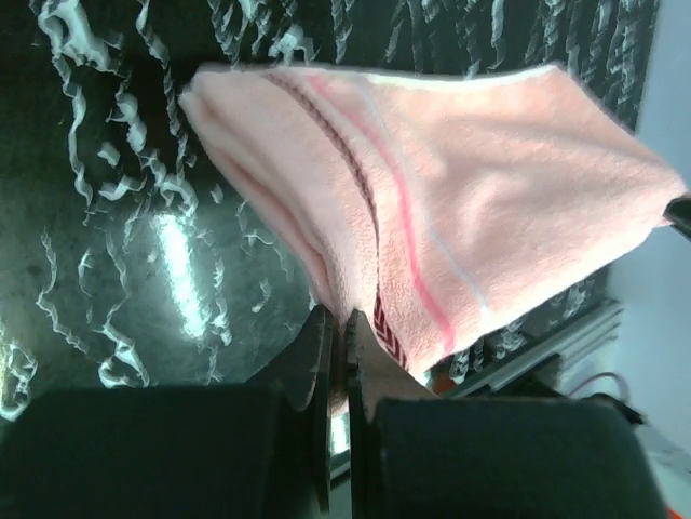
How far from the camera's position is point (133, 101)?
0.814ft

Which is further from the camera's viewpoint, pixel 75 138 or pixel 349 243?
pixel 75 138

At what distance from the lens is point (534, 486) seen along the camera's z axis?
0.030 metres

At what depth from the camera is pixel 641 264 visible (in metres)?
0.736

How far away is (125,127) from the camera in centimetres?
25.0

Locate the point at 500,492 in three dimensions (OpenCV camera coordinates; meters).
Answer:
(0.011, 0.016, 0.029)

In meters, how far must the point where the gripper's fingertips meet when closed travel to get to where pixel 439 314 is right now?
0.053

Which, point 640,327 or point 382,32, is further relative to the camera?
point 640,327

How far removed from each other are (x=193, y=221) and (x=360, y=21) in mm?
195

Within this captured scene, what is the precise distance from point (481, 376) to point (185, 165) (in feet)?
1.520

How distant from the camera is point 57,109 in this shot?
0.229 metres

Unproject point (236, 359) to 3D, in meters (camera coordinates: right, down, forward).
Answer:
(-0.089, 0.077, 0.340)

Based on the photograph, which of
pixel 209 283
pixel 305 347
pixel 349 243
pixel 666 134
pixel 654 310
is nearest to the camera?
pixel 305 347

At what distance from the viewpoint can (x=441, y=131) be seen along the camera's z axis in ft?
0.900

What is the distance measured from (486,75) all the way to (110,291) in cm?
38.1

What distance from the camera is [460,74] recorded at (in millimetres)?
390

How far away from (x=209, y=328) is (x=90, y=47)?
0.194 meters

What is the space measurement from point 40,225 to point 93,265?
0.119ft

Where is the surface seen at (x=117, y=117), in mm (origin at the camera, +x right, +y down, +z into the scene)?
(-136, -86, 246)

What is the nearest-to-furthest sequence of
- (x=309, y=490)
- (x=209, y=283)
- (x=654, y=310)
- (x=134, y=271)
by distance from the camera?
(x=309, y=490), (x=134, y=271), (x=209, y=283), (x=654, y=310)

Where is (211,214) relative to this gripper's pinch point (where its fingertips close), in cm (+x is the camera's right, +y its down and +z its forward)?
(-9.3, -5.3, 14.5)

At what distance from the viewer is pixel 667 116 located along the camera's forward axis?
25.03 inches

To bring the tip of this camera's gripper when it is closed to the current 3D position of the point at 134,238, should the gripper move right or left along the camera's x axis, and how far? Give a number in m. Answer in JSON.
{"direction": "left", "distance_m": 0.135}

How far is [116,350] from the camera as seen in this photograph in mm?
283

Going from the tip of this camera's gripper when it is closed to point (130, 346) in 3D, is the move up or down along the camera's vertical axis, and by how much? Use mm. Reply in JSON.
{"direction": "down", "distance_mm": 38}

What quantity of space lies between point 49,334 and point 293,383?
0.250 m

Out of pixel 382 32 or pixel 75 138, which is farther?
pixel 382 32
